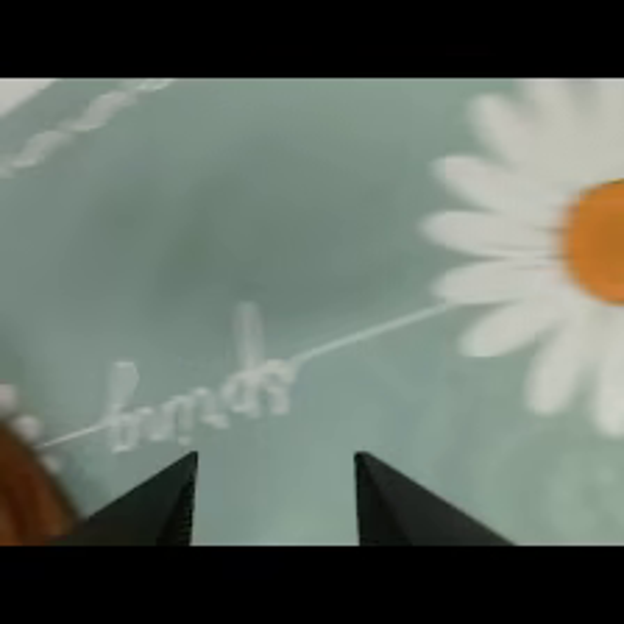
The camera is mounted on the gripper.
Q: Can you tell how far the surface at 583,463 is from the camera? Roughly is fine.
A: 9 inches.
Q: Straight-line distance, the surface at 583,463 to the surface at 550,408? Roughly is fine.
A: 1 inch.
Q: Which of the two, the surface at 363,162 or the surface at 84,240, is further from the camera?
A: The surface at 84,240.
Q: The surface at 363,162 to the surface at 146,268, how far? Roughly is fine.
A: 4 inches.
